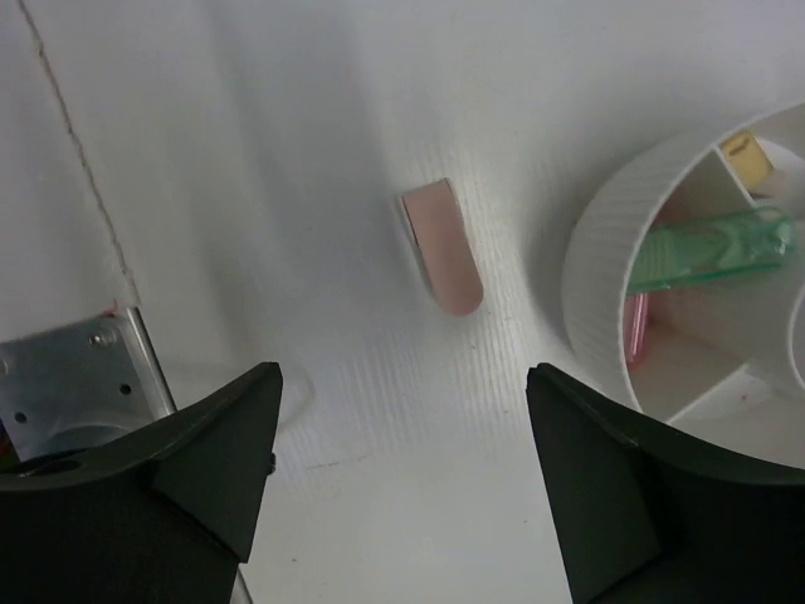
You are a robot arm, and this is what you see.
- Someone sees this photo reflected in a mirror. Which half, right or left, should they look at to find the part of the round white divided bowl @ x=697, y=359?
- left
- If the round white divided bowl @ x=697, y=359 were slid sideways to the farther side edge of the photo, which edge would it reach, left or right?
- left
